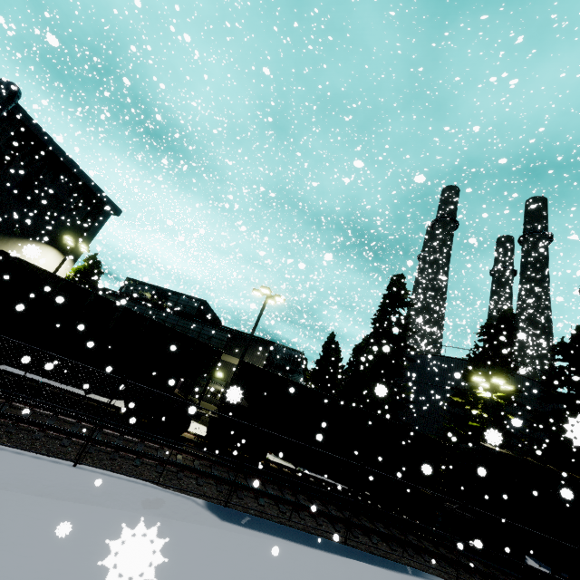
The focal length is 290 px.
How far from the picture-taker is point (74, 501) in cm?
579

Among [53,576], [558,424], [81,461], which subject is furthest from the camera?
[558,424]

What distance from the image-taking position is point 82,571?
3.71 m

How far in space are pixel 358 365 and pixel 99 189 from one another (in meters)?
31.3

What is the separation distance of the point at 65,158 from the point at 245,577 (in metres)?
31.8

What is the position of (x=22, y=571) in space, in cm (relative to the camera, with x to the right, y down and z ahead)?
(-310, 326, 336)

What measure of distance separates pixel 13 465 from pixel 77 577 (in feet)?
12.6

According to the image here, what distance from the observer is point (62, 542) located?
13.3 feet

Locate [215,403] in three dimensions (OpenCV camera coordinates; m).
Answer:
(-5.85, 8.90, 22.70)

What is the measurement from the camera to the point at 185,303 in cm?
3111

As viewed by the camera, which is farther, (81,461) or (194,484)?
(194,484)

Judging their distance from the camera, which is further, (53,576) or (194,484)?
(194,484)

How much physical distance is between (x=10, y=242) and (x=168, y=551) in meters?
29.1

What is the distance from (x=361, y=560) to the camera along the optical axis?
8.96 m

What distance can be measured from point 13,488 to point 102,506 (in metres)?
1.63

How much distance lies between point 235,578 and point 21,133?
104 feet

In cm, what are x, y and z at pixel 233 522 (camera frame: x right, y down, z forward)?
(-160, 658, 820)

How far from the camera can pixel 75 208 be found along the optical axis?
27.7 m

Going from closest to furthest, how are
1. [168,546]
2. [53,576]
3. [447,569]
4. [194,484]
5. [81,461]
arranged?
[53,576] < [168,546] < [81,461] < [194,484] < [447,569]

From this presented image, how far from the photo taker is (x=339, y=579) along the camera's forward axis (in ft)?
20.3

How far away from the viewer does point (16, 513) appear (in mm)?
4285

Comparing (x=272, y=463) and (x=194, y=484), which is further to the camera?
(x=272, y=463)

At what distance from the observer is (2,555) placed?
137 inches
